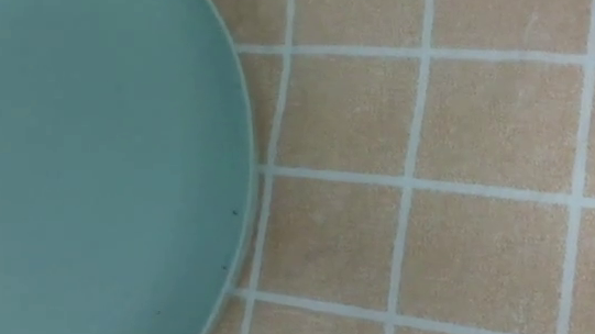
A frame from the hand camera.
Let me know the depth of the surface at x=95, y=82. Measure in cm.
34.8
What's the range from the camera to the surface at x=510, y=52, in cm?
28.5
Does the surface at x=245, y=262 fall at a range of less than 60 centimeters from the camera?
yes
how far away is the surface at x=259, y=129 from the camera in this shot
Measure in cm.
32.0
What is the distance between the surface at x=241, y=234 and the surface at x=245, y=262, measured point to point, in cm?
1.9
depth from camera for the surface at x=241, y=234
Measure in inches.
11.7
